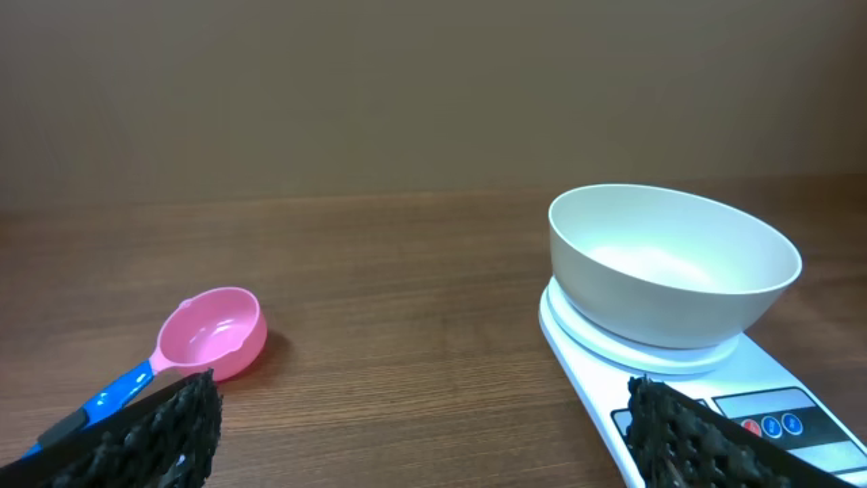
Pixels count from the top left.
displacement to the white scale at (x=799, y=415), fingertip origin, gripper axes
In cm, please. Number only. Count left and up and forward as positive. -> -23.6, -14.9, +13.3
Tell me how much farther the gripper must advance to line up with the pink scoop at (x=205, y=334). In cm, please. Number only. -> 21.0
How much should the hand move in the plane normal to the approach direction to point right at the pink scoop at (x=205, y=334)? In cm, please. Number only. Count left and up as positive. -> +18.2, -14.4
